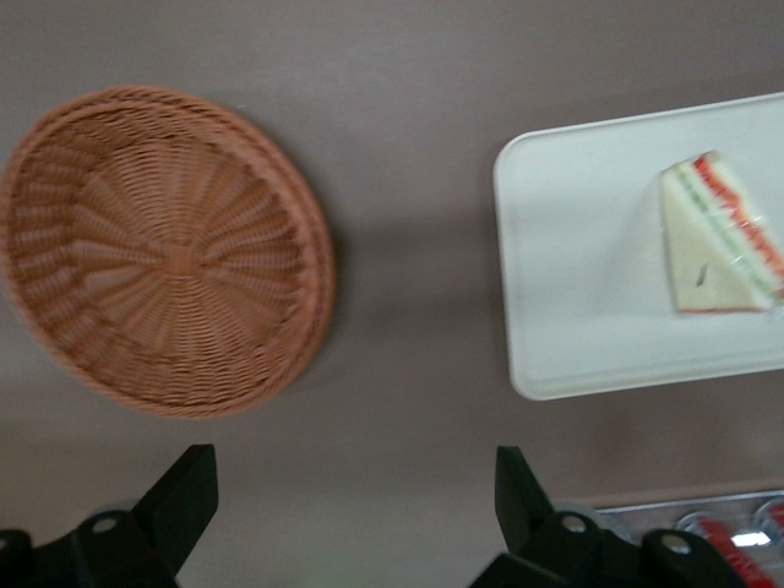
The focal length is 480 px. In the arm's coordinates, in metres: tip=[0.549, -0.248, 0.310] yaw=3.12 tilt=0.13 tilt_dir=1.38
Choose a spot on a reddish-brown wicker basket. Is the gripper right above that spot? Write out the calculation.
Reddish-brown wicker basket: at (159, 245)
Going straight down, the gripper lands at: (387, 261)
Offset right in the image: about -0.213 m
Offset up in the image: about 0.020 m
Image right, in the arm's axes = (cos(yaw), sin(yaw)) = (cos(3.12), sin(3.12)) = (-1.000, 0.022)
Image up, in the arm's axes = (-sin(yaw), cos(yaw)) = (-0.022, -1.000)
Move = offset right * image right + offset up * image up = -0.213 * (-1.000, 0.022) + 0.020 * (-0.022, -1.000) = (0.213, -0.025) m
Goal = tip + move = (0.549, -0.248) + (0.213, -0.025) = (0.762, -0.273) m
Distance to move = sqrt(0.213^2 + (-0.025)^2) = 0.214 m
Lined up (within 0.02 m)? 0.214 >= 0.02, so no
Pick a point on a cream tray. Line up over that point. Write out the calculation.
Cream tray: at (577, 295)
Going straight down, the gripper lands at: (387, 261)
Offset right in the image: about 0.187 m
Offset up in the image: about -0.036 m
Image right, in the arm's axes = (cos(yaw), sin(yaw)) = (cos(3.12), sin(3.12)) = (-1.000, 0.022)
Image up, in the arm's axes = (-sin(yaw), cos(yaw)) = (-0.022, -1.000)
Move = offset right * image right + offset up * image up = 0.187 * (-1.000, 0.022) + (-0.036) * (-0.022, -1.000) = (-0.186, 0.040) m
Goal = tip + move = (0.549, -0.248) + (-0.186, 0.040) = (0.363, -0.208) m
Distance to move = sqrt((-0.186)^2 + 0.040^2) = 0.190 m
Lined up before the move (within 0.02 m)? 0.190 >= 0.02, so no
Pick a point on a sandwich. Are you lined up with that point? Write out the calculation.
Sandwich: at (720, 235)
Going straight down, the gripper lands at: (387, 261)
Offset right in the image: about 0.273 m
Offset up in the image: about 0.033 m
Image right, in the arm's axes = (cos(yaw), sin(yaw)) = (cos(3.12), sin(3.12)) = (-1.000, 0.022)
Image up, in the arm's axes = (-sin(yaw), cos(yaw)) = (-0.022, -1.000)
Move = offset right * image right + offset up * image up = 0.273 * (-1.000, 0.022) + 0.033 * (-0.022, -1.000) = (-0.274, -0.027) m
Goal = tip + move = (0.549, -0.248) + (-0.274, -0.027) = (0.275, -0.275) m
Distance to move = sqrt((-0.274)^2 + (-0.027)^2) = 0.275 m
Lined up (within 0.02 m)? 0.275 >= 0.02, so no
